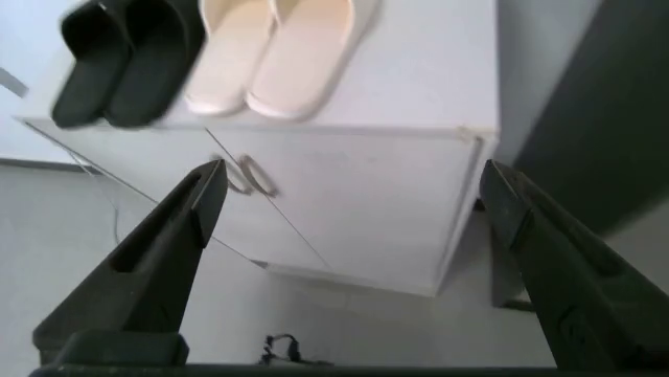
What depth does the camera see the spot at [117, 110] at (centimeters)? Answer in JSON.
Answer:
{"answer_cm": 43.6}
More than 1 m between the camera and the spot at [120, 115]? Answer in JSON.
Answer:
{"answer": false}
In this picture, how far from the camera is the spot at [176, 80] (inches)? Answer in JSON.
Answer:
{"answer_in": 17.2}
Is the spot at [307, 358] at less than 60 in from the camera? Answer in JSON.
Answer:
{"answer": true}
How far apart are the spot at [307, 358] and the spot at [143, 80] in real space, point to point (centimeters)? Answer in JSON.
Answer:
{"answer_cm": 75.4}
